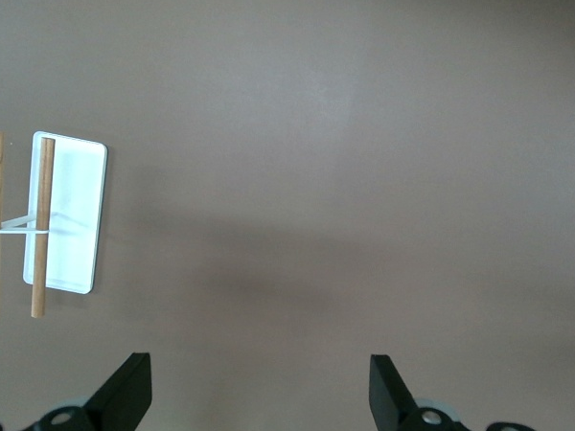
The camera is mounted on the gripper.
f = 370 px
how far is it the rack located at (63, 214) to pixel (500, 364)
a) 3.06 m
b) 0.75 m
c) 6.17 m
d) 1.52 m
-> b)
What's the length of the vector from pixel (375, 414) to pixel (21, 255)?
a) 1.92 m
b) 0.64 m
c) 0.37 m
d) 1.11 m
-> b)
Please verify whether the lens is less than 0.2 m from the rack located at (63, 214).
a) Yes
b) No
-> b)
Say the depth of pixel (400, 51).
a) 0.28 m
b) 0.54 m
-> b)
